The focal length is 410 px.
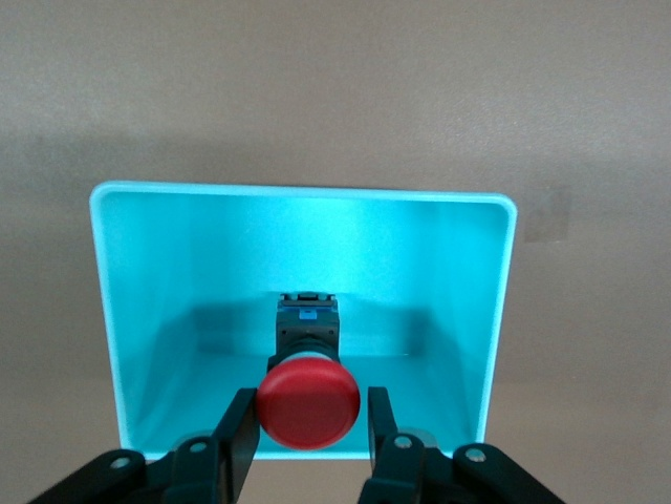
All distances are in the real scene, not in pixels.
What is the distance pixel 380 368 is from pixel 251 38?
0.578ft

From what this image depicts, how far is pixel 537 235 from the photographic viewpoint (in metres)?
0.216

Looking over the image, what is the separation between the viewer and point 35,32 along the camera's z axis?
0.180 meters

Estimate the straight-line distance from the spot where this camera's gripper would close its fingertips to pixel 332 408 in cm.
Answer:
2.0

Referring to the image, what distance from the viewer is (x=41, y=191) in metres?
0.198

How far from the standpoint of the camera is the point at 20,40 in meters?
0.181

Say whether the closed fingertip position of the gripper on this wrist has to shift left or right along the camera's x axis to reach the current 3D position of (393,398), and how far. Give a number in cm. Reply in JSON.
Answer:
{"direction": "right", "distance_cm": 3.8}

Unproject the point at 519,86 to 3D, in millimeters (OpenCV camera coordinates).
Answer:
(88, -82, 195)

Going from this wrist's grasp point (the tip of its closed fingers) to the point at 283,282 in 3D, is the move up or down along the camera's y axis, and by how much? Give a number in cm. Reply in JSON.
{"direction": "up", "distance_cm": 4.8}

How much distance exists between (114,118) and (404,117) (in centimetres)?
13.8

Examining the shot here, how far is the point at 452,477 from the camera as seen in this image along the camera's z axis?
0.351ft

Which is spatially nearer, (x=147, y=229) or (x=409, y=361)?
(x=147, y=229)

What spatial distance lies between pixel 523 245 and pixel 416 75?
10.4 centimetres

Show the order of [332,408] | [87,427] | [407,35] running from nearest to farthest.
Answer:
1. [332,408]
2. [407,35]
3. [87,427]

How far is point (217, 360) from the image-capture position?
221 mm

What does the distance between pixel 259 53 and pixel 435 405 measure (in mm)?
186

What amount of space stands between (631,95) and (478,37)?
8.3 cm

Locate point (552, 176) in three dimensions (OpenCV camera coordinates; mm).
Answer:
(110, -41, 208)

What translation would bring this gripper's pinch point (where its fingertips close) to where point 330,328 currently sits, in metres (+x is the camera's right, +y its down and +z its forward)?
(0.007, -0.031, 0.014)

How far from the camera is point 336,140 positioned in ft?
0.650

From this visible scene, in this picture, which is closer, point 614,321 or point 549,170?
point 549,170

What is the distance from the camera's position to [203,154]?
0.197 metres

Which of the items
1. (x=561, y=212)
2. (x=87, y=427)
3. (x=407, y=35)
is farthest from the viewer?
(x=87, y=427)

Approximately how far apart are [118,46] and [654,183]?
273 mm

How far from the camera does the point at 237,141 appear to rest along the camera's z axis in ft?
0.644

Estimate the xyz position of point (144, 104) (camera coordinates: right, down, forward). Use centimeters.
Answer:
(-9.2, -7.1, 19.0)

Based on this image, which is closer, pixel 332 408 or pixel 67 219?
pixel 332 408
